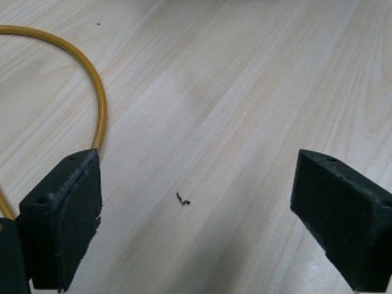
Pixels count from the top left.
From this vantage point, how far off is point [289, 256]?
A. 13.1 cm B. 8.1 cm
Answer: A.
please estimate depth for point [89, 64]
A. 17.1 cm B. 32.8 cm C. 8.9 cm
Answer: A.
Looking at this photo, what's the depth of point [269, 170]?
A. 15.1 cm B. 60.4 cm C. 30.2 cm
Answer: A.
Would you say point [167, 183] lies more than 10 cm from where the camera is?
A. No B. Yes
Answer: B.
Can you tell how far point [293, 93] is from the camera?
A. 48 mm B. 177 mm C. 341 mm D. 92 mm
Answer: B.
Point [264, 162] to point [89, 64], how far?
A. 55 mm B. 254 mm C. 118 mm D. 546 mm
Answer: C.
